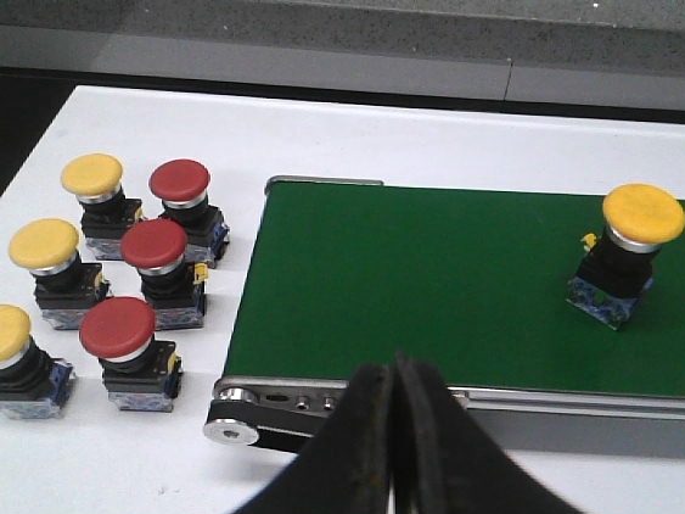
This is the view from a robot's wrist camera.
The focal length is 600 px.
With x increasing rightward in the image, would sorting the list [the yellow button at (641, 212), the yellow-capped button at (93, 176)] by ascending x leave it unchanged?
no
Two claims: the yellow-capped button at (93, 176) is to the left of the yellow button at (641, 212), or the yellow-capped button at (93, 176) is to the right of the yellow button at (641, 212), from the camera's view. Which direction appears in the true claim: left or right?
left
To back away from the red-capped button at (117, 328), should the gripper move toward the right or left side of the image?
right
